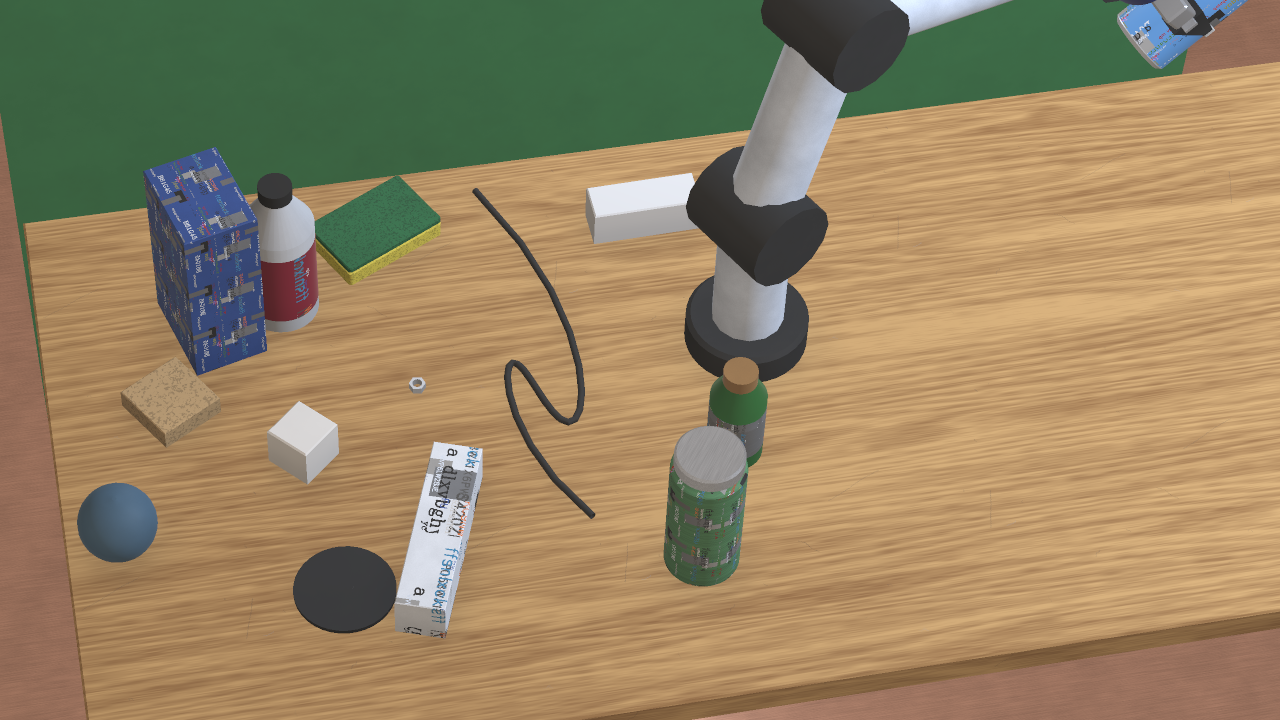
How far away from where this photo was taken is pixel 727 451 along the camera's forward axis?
9.260 feet

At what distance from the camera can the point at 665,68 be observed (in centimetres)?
352.8

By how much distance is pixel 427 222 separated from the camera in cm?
313.0

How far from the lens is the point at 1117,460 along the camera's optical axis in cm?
301.9

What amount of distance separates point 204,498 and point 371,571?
16.4 cm

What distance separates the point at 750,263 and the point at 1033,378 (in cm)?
31.2

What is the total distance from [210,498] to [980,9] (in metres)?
0.77

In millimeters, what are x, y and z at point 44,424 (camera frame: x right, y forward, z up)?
(-708, 4120, -77)

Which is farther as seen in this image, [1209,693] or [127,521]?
[1209,693]

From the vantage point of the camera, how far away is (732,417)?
2940mm

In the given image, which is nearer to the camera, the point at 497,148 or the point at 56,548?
the point at 497,148

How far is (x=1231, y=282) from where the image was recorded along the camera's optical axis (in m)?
3.15

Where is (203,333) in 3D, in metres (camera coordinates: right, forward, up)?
(-0.378, 3.000, 0.023)

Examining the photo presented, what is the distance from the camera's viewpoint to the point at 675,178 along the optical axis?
315.5 centimetres

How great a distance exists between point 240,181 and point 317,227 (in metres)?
0.43

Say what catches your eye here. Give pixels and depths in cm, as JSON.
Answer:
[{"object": "coaster", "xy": [344, 589], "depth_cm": 289.8}, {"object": "box", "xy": [206, 260], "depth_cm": 293.1}]

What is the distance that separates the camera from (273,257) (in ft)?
9.83

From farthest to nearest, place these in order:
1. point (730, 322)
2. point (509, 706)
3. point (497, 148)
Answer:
point (497, 148), point (730, 322), point (509, 706)
